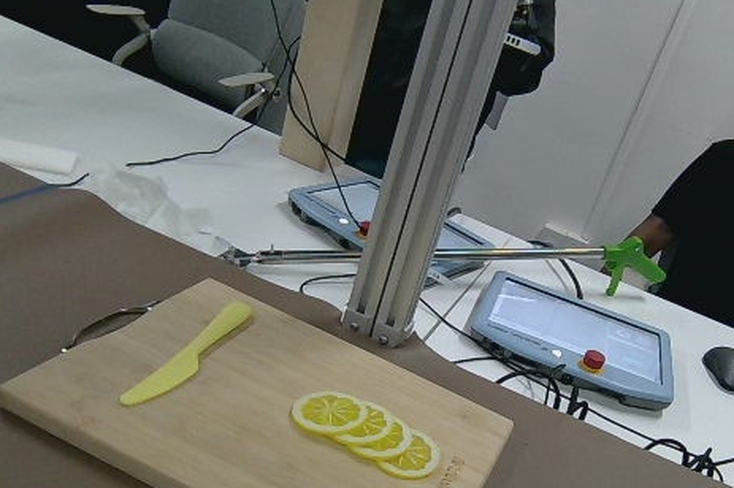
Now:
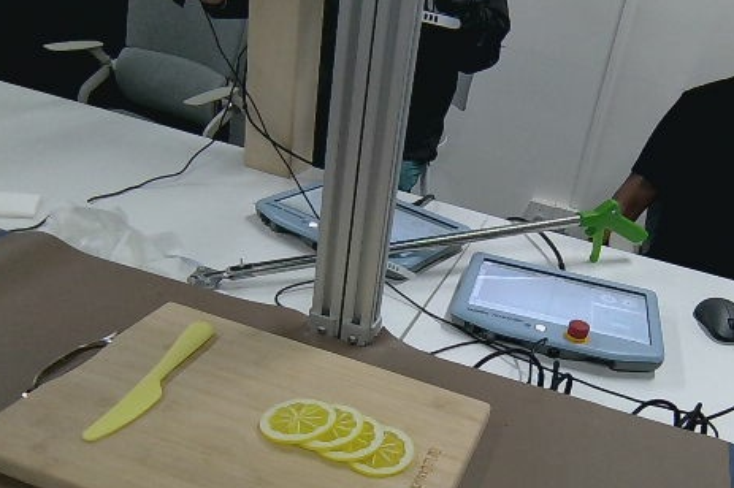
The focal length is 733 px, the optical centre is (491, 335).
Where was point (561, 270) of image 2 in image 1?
[579, 299]
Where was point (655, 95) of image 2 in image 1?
[680, 141]
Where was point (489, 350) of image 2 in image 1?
[506, 369]
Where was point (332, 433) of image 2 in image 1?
[362, 429]
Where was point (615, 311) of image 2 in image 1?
[629, 346]
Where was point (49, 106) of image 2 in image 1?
[92, 68]
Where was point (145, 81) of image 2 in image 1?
[181, 55]
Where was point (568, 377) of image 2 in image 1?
[584, 406]
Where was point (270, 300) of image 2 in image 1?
[298, 289]
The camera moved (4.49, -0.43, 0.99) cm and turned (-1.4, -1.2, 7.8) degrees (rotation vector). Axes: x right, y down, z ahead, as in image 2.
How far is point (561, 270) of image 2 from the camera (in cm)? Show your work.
In image 1: (579, 299)
Lens distortion: small
With the camera's turn undone = (579, 299) rotated by (1.4, 1.2, -7.8) degrees = (588, 268)
Parallax in x = 588 - 561 = 27 px
Pixels from centre = 588 - 491 = 97 px
Depth = (focal length * move right - pixels from centre * move ahead) / parallax = (733 * 4.49 - 97 * 0.99) / 27 = (3291.17 - 96.03) / 27 = 3195.14 / 27 = 118.3 cm
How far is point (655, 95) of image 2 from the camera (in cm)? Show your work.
In image 1: (680, 141)
Lens distortion: small
With the camera's turn undone = (680, 141) rotated by (1.4, 1.2, -7.8) degrees = (668, 95)
Parallax in x = 668 - 655 = 13 px
Pixels from centre = 668 - 491 = 177 px
Depth = (focal length * move right - pixels from centre * move ahead) / parallax = (733 * 4.49 - 177 * 0.99) / 13 = (3291.17 - 175.23) / 13 = 3115.94 / 13 = 239.7 cm
